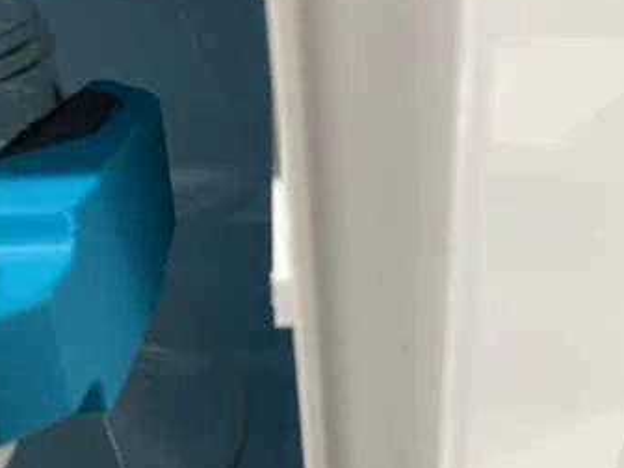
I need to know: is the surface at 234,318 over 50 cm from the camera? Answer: No
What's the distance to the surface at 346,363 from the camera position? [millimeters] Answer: Around 85 mm
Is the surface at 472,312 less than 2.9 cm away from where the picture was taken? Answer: No
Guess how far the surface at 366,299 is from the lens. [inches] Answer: Around 3.2 in
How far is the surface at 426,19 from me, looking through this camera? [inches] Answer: Around 2.5 in
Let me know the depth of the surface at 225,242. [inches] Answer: Around 12.3 in
